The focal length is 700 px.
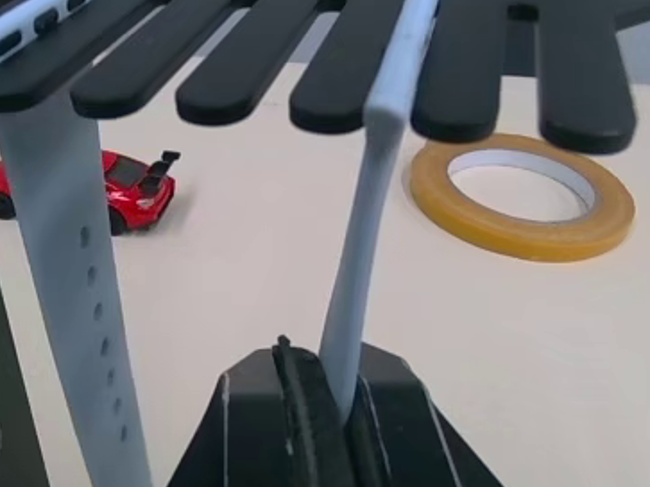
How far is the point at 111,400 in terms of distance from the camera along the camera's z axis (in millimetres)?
128

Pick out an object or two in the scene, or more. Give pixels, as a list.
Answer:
- plain strap (375, 221)

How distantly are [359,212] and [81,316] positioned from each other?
0.192 feet

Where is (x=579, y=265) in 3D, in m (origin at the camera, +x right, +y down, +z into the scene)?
(0.121, 0.012, 0.359)

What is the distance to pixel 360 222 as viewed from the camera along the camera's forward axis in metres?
0.068

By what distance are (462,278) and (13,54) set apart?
28.9 cm

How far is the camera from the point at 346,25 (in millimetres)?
75

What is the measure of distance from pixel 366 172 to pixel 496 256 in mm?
303

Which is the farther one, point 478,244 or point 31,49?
point 478,244

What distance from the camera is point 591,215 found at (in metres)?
0.383

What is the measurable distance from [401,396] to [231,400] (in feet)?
0.056

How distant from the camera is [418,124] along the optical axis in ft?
0.213

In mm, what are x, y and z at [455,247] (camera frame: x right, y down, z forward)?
(64, 3, 363)

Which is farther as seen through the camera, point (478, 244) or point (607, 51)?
point (478, 244)

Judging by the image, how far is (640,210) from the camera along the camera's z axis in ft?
1.330

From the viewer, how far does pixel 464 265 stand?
35.1 centimetres

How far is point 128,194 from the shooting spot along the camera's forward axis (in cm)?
34.1

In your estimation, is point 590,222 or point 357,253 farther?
point 590,222
